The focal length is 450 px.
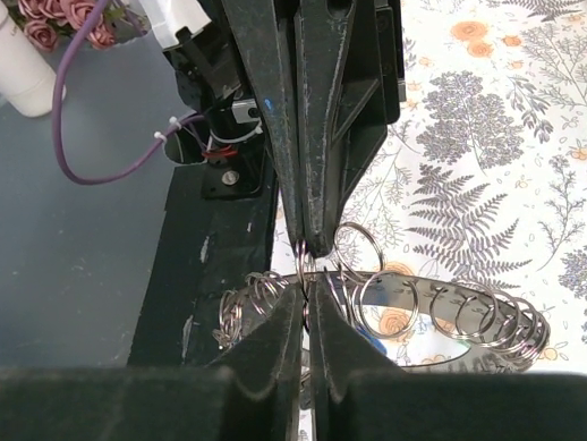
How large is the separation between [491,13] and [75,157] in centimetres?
57.4

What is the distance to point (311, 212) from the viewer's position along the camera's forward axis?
0.14m

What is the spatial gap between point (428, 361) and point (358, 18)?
10.72 inches

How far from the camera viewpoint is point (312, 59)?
14.2 centimetres

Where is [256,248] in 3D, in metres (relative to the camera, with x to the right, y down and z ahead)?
(-0.036, 0.028, 0.446)

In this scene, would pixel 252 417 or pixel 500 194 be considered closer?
pixel 252 417

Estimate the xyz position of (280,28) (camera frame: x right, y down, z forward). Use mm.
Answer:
(-4, -62, 147)

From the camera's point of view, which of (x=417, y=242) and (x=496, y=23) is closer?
(x=417, y=242)

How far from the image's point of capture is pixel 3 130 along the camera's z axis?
673mm

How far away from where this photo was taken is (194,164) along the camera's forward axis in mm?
533

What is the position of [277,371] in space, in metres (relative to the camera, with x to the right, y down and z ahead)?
(-0.003, 0.026, 0.076)

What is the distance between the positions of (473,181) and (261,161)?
22.5 cm

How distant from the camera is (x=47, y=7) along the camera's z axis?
0.70 meters

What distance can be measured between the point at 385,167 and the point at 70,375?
17.70 inches

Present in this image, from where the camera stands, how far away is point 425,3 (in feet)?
2.00

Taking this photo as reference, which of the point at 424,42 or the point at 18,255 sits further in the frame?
the point at 424,42

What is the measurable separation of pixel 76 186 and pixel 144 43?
0.29 metres

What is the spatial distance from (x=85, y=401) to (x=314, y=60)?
0.13m

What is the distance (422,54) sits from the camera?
0.55 metres

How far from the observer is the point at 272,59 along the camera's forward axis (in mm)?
146

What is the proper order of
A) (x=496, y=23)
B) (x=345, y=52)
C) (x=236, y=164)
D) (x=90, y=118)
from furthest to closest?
1. (x=90, y=118)
2. (x=496, y=23)
3. (x=236, y=164)
4. (x=345, y=52)

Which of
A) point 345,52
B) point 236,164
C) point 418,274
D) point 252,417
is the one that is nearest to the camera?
point 252,417

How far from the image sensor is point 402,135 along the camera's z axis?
0.48 meters
